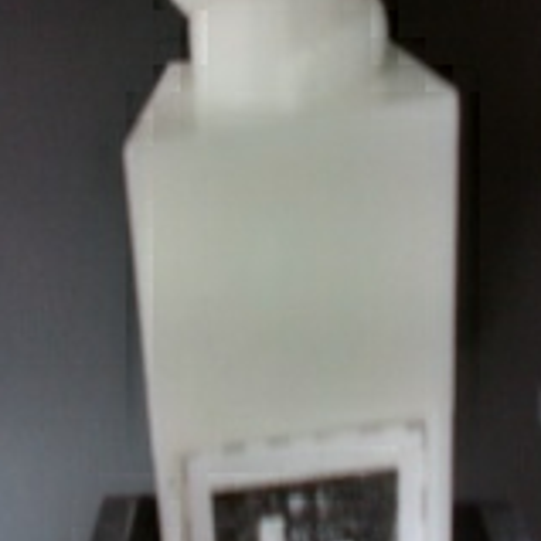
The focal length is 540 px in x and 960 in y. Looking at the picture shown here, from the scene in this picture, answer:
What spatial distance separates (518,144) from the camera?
0.093 metres

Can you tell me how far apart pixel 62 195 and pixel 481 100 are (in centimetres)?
7.0

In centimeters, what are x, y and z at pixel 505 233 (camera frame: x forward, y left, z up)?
(9.5, -4.1, 0.4)

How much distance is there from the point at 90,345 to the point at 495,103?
0.239 feet

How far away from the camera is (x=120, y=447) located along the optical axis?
0.098 meters

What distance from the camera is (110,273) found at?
9.1cm

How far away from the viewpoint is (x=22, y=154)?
0.086 m

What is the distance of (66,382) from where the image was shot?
94 millimetres

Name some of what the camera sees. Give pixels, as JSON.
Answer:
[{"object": "leg", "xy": [284, 250]}]

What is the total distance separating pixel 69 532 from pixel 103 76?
4.8 cm

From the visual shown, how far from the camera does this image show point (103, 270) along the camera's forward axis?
0.091 metres

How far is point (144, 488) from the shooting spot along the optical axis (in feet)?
0.326

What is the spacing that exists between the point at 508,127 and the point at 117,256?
68 mm

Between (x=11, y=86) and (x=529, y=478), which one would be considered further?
(x=529, y=478)

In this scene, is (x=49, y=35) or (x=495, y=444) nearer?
(x=49, y=35)

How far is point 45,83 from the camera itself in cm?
8.4

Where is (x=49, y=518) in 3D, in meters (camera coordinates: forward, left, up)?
(0.099, 0.041, -0.026)
